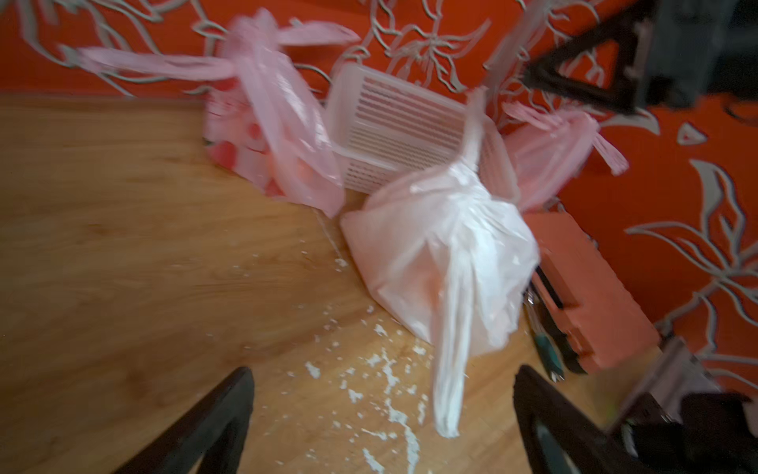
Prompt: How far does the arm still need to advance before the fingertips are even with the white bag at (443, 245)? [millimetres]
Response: The white bag at (443, 245) is 165 mm ahead.

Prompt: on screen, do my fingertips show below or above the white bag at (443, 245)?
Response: The fingertips appear below the white bag at (443, 245) in the image.

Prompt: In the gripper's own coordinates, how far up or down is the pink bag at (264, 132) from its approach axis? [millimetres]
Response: You'd move 41 mm up.

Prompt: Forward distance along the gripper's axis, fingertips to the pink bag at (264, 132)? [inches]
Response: It's 10.6 in.

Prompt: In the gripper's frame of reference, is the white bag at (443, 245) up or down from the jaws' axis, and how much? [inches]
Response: It's 1.7 in down.

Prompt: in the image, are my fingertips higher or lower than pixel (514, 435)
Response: The fingertips are higher in the image.

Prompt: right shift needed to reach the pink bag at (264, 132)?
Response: Nope.

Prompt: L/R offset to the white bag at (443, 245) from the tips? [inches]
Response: Probably 2.3 in to the right.

